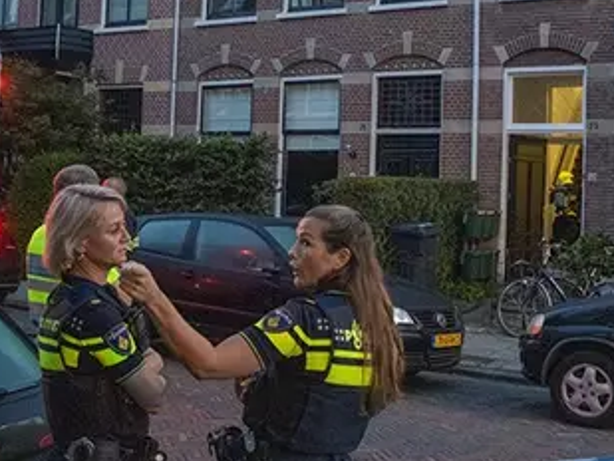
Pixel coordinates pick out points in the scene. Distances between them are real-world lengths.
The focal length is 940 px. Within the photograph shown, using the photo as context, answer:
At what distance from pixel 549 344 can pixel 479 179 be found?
6.77 metres

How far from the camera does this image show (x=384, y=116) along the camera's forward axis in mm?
15230

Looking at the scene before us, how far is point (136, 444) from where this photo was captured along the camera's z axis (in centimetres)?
290

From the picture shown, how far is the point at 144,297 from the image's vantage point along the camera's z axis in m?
2.75

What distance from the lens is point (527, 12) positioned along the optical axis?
45.4 ft

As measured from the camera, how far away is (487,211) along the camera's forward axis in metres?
13.9

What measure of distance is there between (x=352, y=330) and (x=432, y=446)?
14.0 ft

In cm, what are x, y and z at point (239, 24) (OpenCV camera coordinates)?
(-122, -372, 1664)

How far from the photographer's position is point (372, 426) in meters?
7.29

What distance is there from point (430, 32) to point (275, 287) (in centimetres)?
726

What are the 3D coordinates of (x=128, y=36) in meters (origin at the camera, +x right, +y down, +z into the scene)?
(-3.47, -3.76, 17.83)

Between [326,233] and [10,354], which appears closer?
[326,233]

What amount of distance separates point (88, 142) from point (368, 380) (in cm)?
1358

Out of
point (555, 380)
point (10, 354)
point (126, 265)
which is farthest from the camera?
point (555, 380)

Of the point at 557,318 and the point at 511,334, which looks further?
the point at 511,334

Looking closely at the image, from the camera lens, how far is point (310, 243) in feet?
9.51

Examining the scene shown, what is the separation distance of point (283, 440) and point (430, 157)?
40.6 feet

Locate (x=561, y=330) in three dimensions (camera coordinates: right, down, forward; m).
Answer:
(2.06, 0.80, 7.70)

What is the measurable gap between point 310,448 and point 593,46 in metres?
11.8

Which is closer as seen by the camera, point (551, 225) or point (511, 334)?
point (511, 334)

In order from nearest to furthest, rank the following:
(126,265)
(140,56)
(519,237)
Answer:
(126,265) < (519,237) < (140,56)

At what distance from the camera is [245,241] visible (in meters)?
9.26

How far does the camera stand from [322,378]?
2.75m
